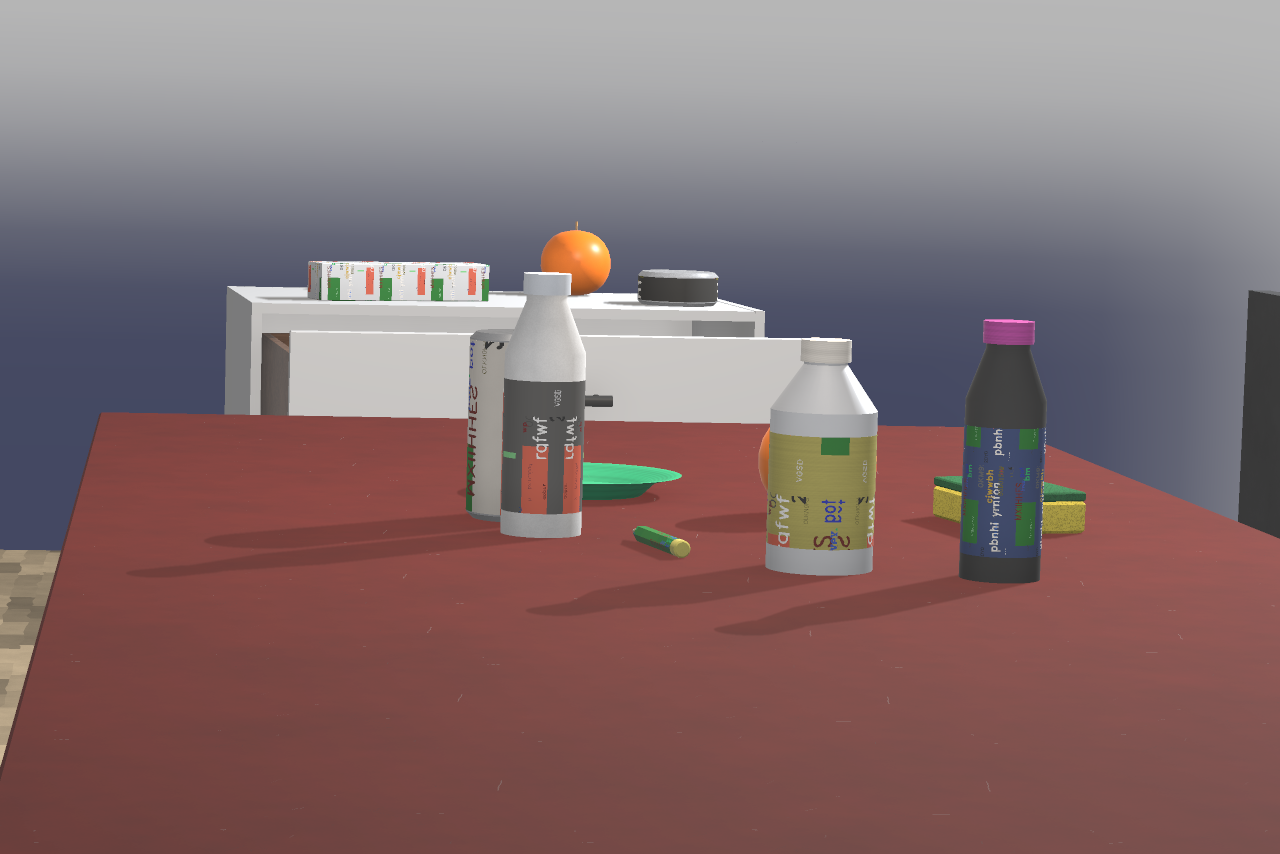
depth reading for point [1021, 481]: 197 centimeters
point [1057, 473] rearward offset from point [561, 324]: 49 centimeters
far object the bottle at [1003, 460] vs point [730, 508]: point [730, 508]
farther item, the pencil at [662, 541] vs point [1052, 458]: point [1052, 458]
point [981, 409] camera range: 197 centimeters
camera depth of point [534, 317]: 212 centimeters
